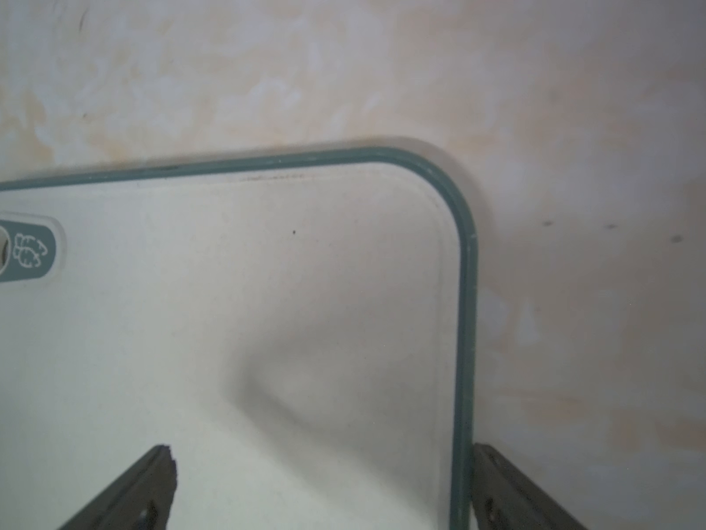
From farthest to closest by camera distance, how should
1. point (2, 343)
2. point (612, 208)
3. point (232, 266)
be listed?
1. point (2, 343)
2. point (232, 266)
3. point (612, 208)

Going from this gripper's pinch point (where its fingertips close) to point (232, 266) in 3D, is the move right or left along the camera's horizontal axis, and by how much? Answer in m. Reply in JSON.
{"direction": "left", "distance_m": 0.044}

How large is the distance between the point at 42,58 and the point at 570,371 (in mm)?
295

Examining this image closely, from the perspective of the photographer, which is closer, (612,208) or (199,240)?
(612,208)

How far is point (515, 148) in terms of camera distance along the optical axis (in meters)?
0.107

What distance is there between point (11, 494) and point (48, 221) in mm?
139

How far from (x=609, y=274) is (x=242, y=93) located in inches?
5.95

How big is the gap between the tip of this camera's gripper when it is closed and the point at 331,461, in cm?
2.2

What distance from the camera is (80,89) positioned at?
152 millimetres

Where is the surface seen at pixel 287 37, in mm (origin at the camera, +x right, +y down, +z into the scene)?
(-29, -91, 128)

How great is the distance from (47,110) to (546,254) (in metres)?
0.256

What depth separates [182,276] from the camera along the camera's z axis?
12.8 cm

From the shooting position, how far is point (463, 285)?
0.106 m

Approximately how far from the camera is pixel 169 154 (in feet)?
0.445

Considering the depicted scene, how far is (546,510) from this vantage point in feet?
0.225

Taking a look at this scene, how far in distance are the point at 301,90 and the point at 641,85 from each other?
114 millimetres

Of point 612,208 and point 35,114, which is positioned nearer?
point 612,208

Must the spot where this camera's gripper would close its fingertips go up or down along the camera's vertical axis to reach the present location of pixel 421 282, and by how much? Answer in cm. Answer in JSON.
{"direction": "up", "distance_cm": 4.7}

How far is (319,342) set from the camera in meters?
0.114

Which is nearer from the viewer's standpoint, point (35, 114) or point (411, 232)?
point (411, 232)

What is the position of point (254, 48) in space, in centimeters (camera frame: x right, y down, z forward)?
(-4.4, -9.0, 13.1)

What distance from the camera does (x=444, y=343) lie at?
0.347 feet

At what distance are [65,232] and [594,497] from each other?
0.244 meters

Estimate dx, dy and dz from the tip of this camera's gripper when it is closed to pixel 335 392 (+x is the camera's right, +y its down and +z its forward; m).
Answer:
(0.001, -0.008, 0.018)

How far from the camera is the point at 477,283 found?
0.105m

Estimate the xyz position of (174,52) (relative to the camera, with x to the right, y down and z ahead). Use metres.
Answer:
(-0.088, -0.097, 0.140)

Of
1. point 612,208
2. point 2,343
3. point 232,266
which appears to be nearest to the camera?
point 612,208
